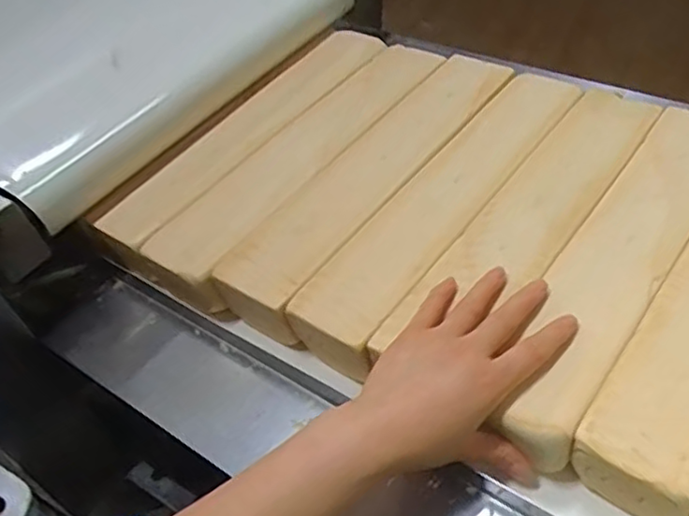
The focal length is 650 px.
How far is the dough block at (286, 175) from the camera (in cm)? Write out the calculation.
Edges: (418, 50), (193, 299)
Physical size ≈ 32.4 cm
Size in the image = √((418 − 193)² + (299 − 50)²) = 336 px
Depth = focal length × physical size ÷ size in the image = 650 × 32.4 ÷ 336 = 62.7 cm
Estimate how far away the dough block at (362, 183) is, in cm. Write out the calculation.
Edges: (452, 57), (244, 321)
Physical size ≈ 30.9 cm
Size in the image = √((452 − 244)² + (321 − 57)²) = 336 px
Depth = focal length × physical size ÷ size in the image = 650 × 30.9 ÷ 336 = 59.8 cm
